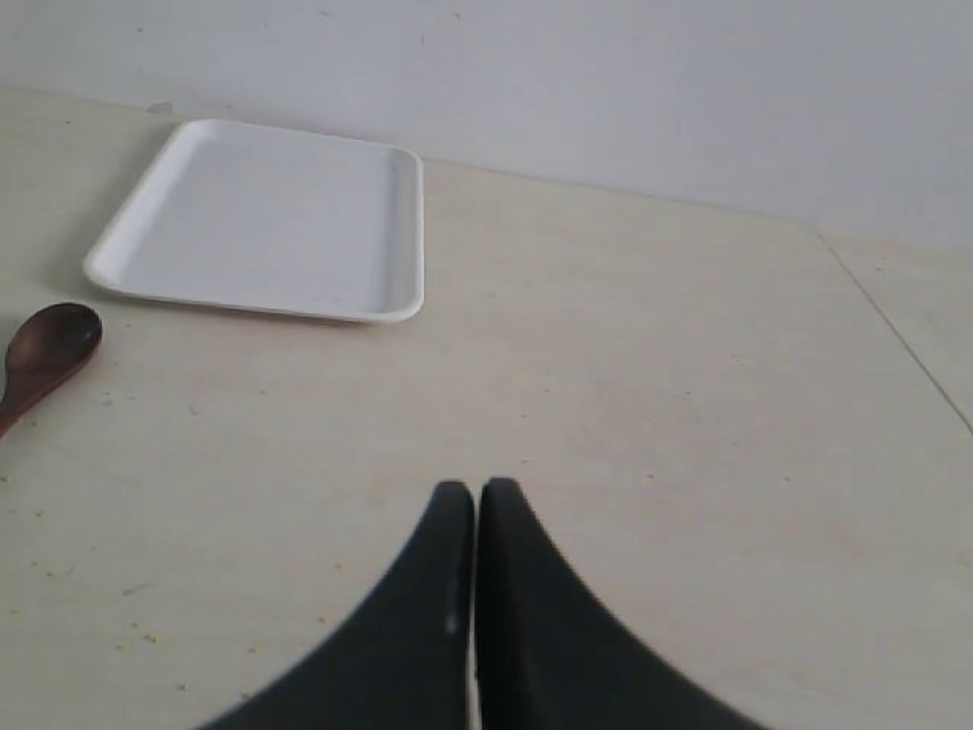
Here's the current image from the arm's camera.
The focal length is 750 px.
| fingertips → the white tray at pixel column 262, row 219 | 44.9 cm |
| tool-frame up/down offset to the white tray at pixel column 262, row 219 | down: 3.7 cm |
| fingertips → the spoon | 33.1 cm |
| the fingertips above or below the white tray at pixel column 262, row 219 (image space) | below |
